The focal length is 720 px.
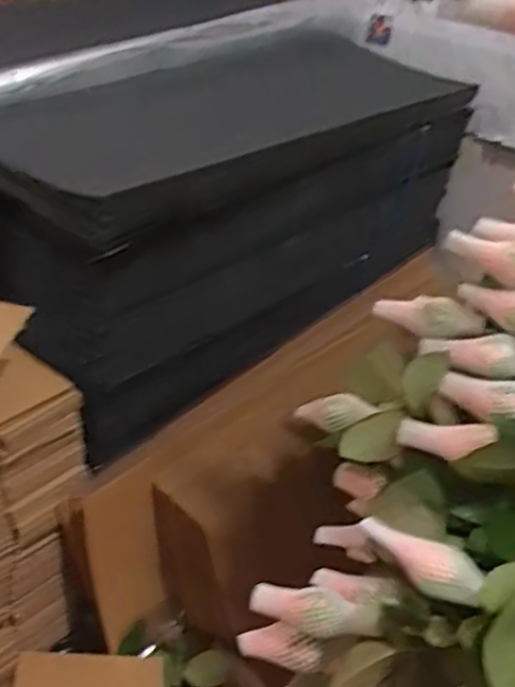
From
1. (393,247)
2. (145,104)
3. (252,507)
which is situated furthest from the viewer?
(393,247)

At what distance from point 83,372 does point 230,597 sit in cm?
24.6

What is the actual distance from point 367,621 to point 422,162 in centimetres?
57.9

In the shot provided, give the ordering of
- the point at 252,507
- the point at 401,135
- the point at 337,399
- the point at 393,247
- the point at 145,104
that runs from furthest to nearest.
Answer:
1. the point at 393,247
2. the point at 401,135
3. the point at 145,104
4. the point at 252,507
5. the point at 337,399

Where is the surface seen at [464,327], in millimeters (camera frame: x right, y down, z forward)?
(153, -10, 562)

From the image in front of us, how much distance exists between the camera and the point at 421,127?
824 millimetres

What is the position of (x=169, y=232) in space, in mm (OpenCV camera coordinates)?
(-69, -84, 560)

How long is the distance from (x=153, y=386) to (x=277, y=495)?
151mm

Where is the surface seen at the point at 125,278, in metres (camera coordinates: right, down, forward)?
(-0.103, -0.049, 0.555)

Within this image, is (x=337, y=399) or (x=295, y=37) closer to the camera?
(x=337, y=399)

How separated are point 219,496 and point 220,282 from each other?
0.650 ft

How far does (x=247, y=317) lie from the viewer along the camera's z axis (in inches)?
29.13

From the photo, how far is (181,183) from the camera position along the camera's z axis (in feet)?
1.788

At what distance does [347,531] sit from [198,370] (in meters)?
0.249

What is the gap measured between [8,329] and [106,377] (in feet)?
0.344

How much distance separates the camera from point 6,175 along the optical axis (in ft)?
1.830

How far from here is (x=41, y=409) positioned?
0.565 metres

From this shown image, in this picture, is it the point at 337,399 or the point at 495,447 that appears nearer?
the point at 495,447

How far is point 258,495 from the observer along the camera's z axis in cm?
64.6

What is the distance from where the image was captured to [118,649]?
667 millimetres

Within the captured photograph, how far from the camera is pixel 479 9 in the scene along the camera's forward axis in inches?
14.32

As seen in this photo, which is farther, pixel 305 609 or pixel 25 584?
pixel 25 584

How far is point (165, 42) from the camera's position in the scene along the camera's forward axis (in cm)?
78.5
